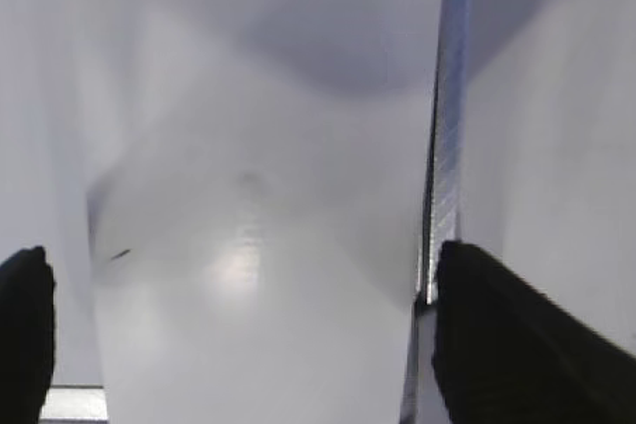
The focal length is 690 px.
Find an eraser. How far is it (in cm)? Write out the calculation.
Position in the image: (259, 156)
Opposite edges: (86, 155), (428, 155)
Span in the image = 428 - 86 = 342 px
Physical span ≈ 6.1 cm
Distance = focal length * physical span / span in the image = 690 * 6.1 / 342 = 12.3 cm
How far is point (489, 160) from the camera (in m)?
0.163
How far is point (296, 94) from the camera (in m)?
0.118
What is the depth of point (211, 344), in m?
0.138
